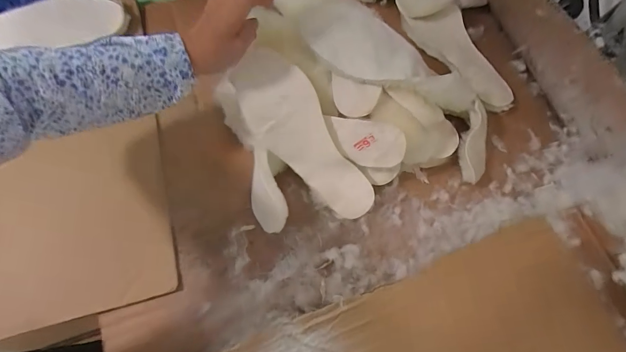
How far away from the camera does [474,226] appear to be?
49.6 cm

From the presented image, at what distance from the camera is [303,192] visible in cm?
51.1

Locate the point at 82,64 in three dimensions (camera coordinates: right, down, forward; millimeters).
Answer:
(-235, -114, 365)

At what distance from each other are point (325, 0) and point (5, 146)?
16.42 inches

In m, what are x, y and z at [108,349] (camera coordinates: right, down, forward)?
(-0.256, 0.217, 0.449)

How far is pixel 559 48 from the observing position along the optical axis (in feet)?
1.693

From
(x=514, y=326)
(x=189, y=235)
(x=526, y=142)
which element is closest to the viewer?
(x=514, y=326)

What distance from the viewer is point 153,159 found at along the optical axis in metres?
0.505

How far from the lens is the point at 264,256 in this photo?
0.486 meters

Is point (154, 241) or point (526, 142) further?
point (526, 142)

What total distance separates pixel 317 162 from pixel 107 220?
0.943 feet

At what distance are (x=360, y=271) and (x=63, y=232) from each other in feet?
1.251

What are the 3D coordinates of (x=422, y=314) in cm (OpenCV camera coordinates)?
(13.3, 16.9, 43.6)

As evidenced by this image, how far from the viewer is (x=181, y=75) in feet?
1.283

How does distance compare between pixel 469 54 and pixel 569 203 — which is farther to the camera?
pixel 469 54

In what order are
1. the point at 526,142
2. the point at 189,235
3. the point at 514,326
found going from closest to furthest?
the point at 514,326, the point at 189,235, the point at 526,142

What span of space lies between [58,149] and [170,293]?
0.242 m

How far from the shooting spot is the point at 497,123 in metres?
0.590

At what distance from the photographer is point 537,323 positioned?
1.440 ft

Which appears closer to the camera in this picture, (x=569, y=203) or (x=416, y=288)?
(x=416, y=288)

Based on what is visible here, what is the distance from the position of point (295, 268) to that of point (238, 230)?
0.094m

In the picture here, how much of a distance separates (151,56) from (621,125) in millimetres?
593

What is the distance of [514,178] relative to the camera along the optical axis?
0.546 metres
